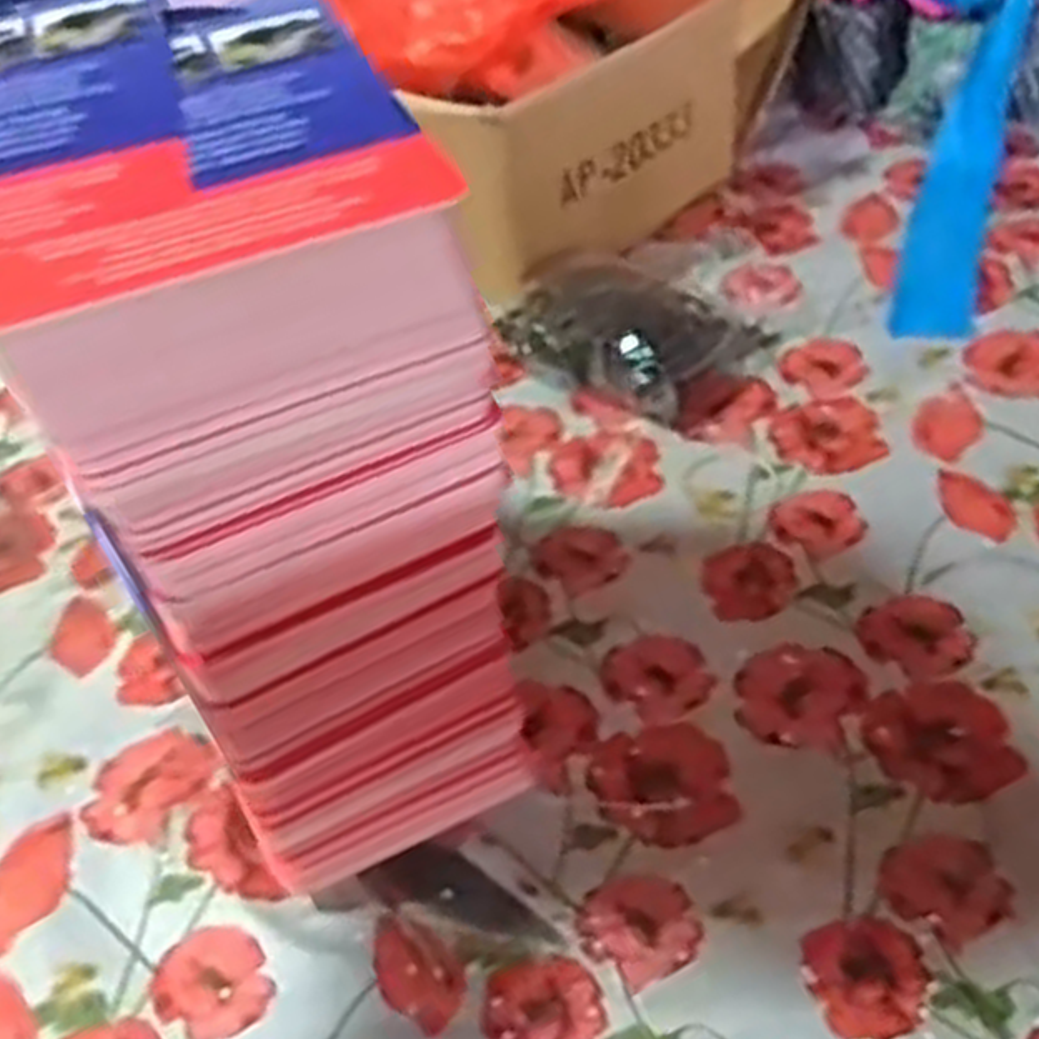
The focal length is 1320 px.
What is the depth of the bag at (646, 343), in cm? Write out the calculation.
Opposite edges: (496, 322), (765, 340)
Physical size ≈ 12.4 cm
Size in the image = sqrt((765 - 496)^2 + (340 - 322)^2) = 270 px
Distance = focal length * physical size / size in the image = 1320 * 12.4 / 270 = 60.6 cm
